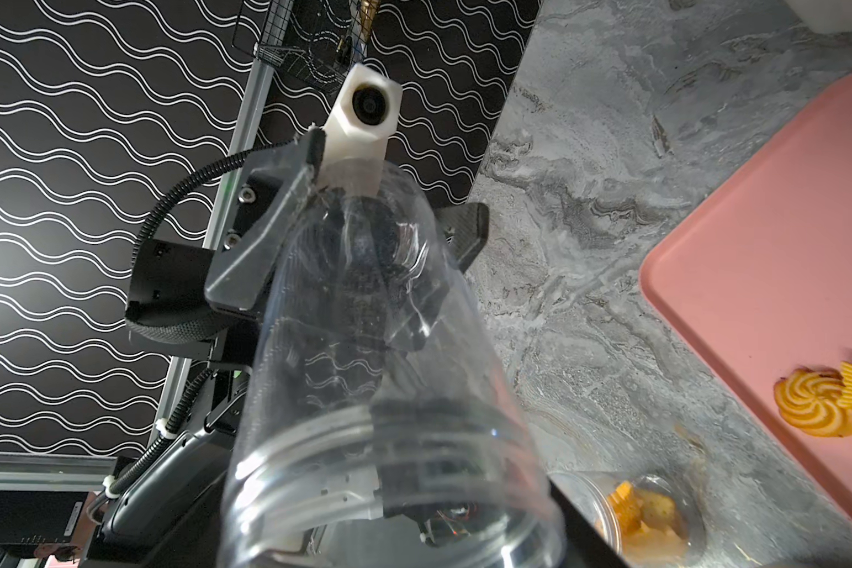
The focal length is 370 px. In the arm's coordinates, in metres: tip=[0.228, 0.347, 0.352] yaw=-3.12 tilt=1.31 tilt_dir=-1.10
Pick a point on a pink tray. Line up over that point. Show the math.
Pink tray: at (789, 279)
Going straight down, the gripper lands at: (839, 520)
Gap right in the picture: about 0.045 m, after correcting for the viewing angle (in raw pixels, the point is left of the landing spot)
Gap up in the picture: about 0.144 m
Picture right, in the arm's axes = (cos(yaw), sin(yaw)) = (cos(-3.12), sin(-3.12)) = (-1.000, -0.022)
Picture up, in the arm's axes = (-sin(yaw), cos(yaw)) = (0.022, -1.000)
Move = gap right * picture right + gap up * picture up = 0.045 * (-1.000, -0.022) + 0.144 * (0.022, -1.000) = (-0.042, -0.145) m
New position = tip + move = (0.228, 0.347) + (-0.042, -0.145) = (0.186, 0.202) m
Distance to move = sqrt((-0.042)^2 + (-0.145)^2) = 0.151 m
Lined up before moving (within 0.02 m)? 0.151 >= 0.02, so no
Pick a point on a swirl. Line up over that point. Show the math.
Swirl: at (807, 394)
Going straight down, the gripper lands at: (839, 520)
Gap right in the picture: about 0.021 m, after correcting for the viewing angle (in raw pixels, the point is left of the landing spot)
Gap up in the picture: about 0.067 m
Picture right, in the arm's axes = (cos(yaw), sin(yaw)) = (cos(-3.12), sin(-3.12)) = (-1.000, -0.022)
Picture up, in the arm's axes = (-sin(yaw), cos(yaw)) = (0.022, -1.000)
Move = gap right * picture right + gap up * picture up = 0.021 * (-1.000, -0.022) + 0.067 * (0.022, -1.000) = (-0.020, -0.067) m
New position = tip + move = (0.228, 0.347) + (-0.020, -0.067) = (0.208, 0.280) m
Distance to move = sqrt((-0.020)^2 + (-0.067)^2) = 0.070 m
Lined up before moving (within 0.02 m)? 0.070 >= 0.02, so no
